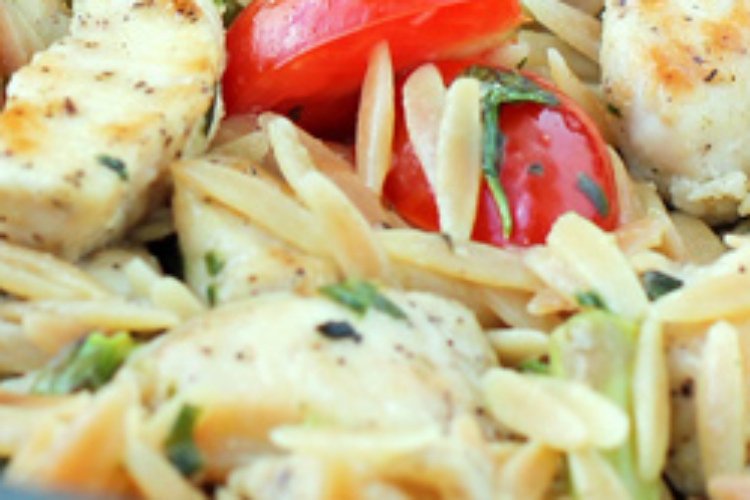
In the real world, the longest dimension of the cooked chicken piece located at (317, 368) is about 3 cm.
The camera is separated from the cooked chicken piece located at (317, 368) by 42 cm.
